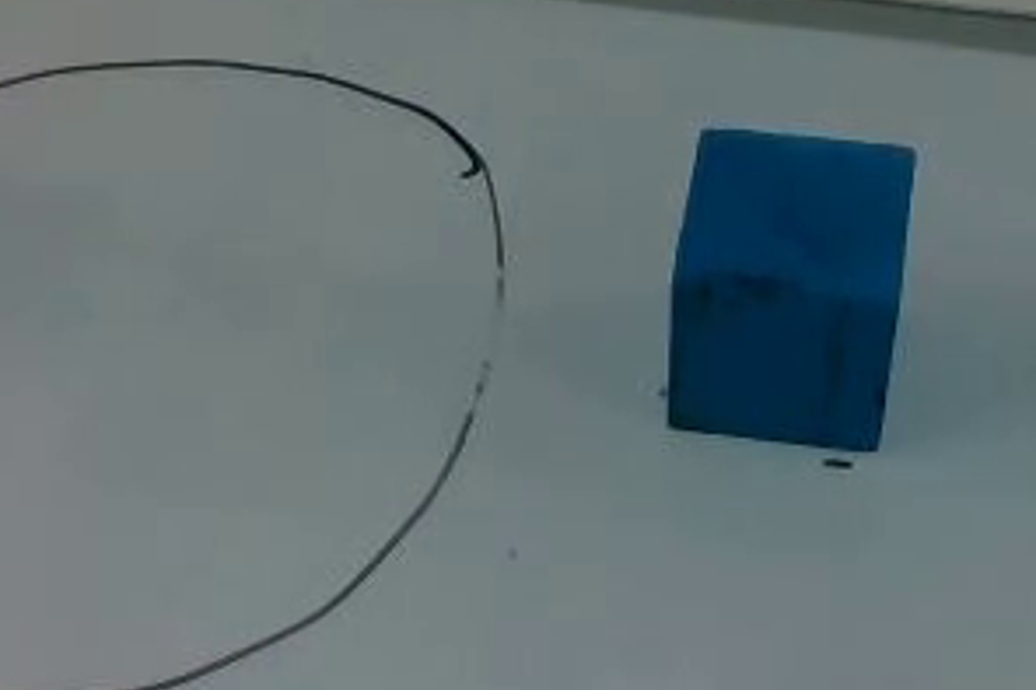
Does a 0.03 m opening suffice to grasp the blue cube across its width?
no
